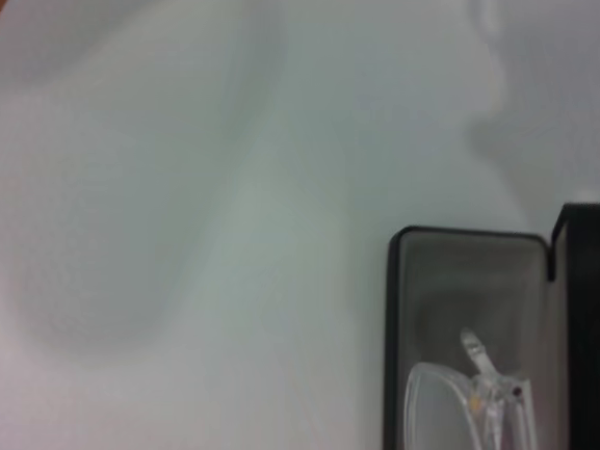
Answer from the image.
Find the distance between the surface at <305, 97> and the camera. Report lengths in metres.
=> Approximately 0.297 metres.
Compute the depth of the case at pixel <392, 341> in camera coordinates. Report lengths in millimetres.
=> Approximately 276 millimetres.
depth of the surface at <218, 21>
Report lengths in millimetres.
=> Approximately 295 millimetres.
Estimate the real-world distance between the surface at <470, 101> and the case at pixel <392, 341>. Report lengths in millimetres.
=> Approximately 124 millimetres.
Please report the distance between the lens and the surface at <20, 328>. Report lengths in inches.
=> Approximately 10.3 inches.
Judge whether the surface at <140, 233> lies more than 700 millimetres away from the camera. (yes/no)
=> No.
